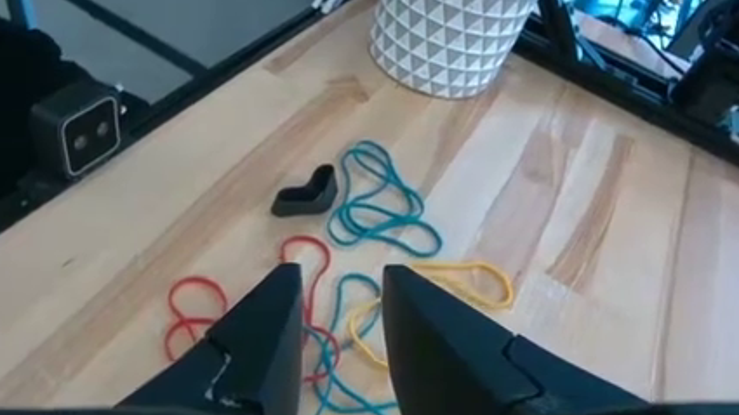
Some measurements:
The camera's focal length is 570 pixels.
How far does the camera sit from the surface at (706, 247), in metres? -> 0.492
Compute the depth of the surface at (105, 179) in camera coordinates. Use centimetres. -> 35.0
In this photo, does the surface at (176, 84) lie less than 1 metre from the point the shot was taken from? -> no
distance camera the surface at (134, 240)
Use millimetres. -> 328
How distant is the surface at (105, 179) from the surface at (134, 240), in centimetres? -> 5.3
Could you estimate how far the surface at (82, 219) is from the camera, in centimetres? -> 32.6
